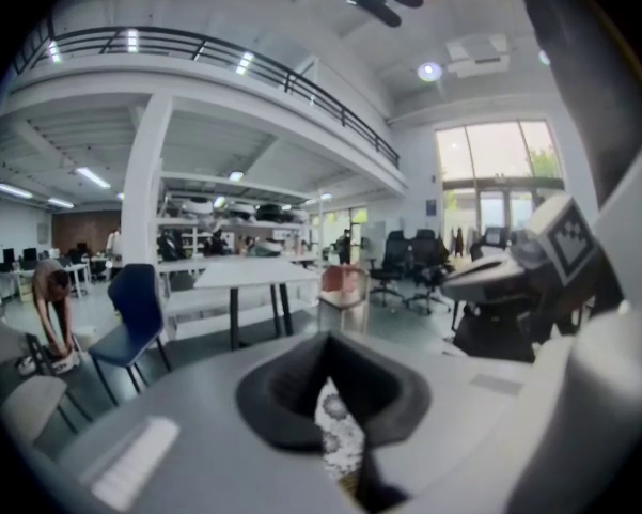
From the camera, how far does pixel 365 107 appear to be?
2805 millimetres

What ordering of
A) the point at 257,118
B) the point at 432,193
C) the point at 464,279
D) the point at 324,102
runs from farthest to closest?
the point at 432,193 → the point at 324,102 → the point at 257,118 → the point at 464,279

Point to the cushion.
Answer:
(340, 433)

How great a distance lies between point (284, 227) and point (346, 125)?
7.558 ft

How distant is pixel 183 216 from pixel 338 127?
2.28 m

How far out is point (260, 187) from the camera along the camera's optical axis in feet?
5.33

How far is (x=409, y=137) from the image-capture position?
3.35 metres

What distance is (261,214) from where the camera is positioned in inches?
68.73

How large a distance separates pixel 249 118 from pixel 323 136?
1.01m

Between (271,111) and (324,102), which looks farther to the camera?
(324,102)

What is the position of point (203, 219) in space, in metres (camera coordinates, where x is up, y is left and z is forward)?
(0.328, 1.053, 1.239)

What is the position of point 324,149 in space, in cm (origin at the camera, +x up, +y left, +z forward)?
(152.2, -3.9, 200.0)

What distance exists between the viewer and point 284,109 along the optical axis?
1452mm

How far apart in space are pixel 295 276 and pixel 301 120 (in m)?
1.94

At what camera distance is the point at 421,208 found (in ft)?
11.31

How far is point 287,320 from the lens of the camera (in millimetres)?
1053

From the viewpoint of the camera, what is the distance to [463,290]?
0.481 ft

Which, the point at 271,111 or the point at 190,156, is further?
the point at 190,156
